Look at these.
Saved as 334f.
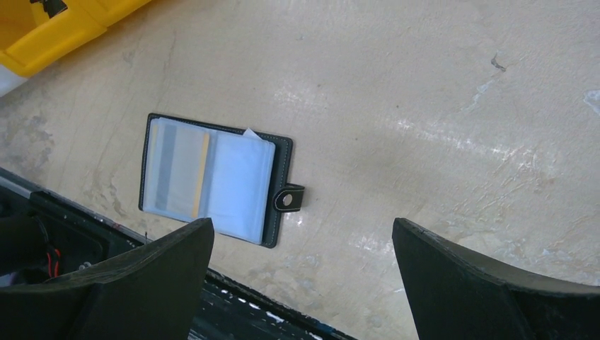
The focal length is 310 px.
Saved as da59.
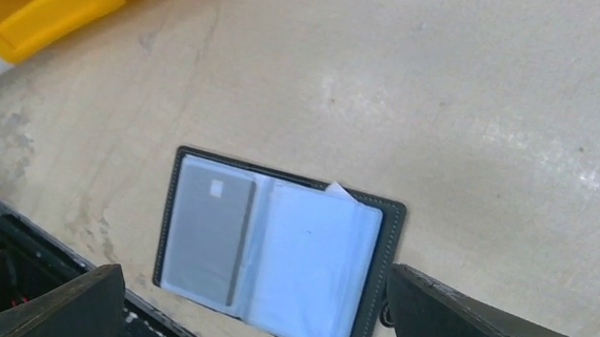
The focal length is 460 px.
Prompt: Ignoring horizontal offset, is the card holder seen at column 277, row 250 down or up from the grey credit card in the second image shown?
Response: down

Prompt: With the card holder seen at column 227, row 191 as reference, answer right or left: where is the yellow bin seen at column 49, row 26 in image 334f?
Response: left

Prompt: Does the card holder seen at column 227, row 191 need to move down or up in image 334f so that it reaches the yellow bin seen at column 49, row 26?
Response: up

